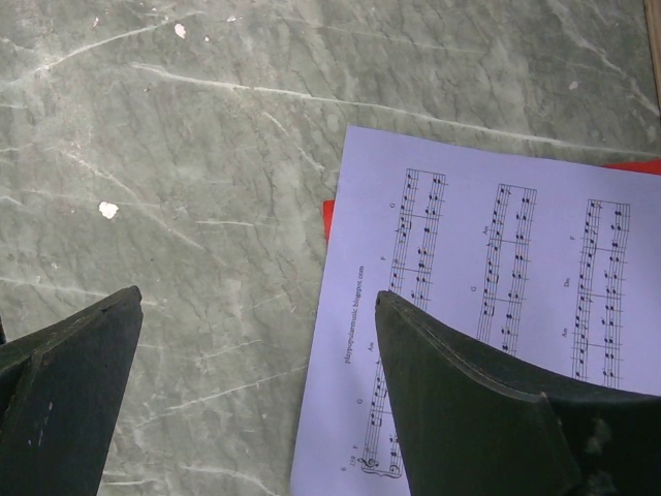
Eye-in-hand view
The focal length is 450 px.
For the fingers to line up with the white page, the hand should shift 201 mm right.
Along the tool axis, the white page sits beyond the tool tip by 29 mm.
